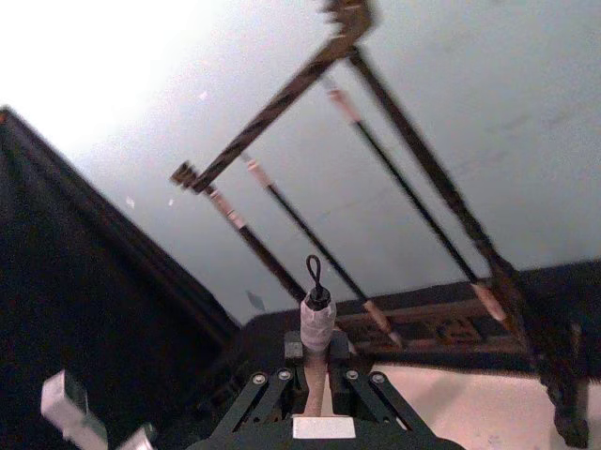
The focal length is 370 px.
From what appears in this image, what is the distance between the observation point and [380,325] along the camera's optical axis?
1.242 feet

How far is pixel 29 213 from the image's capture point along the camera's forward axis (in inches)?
36.74

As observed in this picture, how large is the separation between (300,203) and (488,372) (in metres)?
0.36

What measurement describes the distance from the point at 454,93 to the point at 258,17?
9.46 inches

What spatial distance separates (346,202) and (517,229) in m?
0.23

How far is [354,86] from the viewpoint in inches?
16.64

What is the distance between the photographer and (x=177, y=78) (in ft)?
1.88

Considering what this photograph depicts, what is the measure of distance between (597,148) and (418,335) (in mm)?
243

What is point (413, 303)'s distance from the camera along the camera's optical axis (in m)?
0.56

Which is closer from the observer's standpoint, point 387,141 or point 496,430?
point 496,430

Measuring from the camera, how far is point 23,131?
0.97 m

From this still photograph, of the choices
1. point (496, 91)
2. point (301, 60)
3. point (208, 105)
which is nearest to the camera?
point (496, 91)

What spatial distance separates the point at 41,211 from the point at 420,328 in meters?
0.98

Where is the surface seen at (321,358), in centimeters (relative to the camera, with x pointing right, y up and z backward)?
(1.0, -5.5, -15.2)

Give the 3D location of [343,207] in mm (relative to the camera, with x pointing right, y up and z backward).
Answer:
(68, 27, -561)

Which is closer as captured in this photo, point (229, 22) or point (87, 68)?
point (229, 22)

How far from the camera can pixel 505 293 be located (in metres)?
0.28

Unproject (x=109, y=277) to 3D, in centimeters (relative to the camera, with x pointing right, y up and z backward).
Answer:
(-51.0, -14.2, -99.3)

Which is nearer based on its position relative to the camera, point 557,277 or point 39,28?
point 557,277

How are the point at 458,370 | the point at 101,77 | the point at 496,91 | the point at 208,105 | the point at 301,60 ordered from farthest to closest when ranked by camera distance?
1. the point at 101,77
2. the point at 208,105
3. the point at 301,60
4. the point at 458,370
5. the point at 496,91

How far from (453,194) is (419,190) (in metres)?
0.22

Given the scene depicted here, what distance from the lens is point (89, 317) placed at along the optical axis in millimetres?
942

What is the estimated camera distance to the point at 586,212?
37.2 cm
